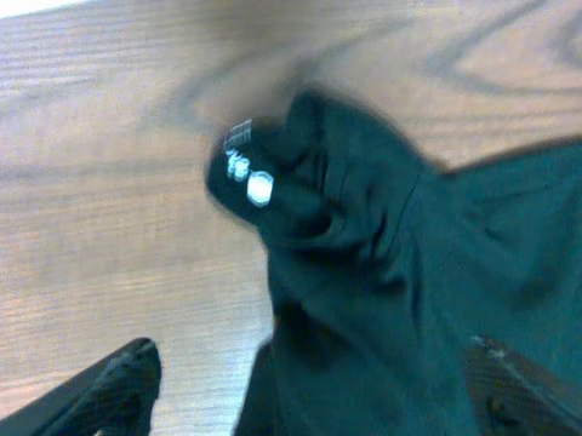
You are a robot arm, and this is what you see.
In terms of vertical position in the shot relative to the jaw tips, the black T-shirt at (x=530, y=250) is further up.
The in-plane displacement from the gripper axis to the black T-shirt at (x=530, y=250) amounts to 16 cm to the right and 7 cm down.
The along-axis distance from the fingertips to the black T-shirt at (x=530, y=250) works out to 18 cm.
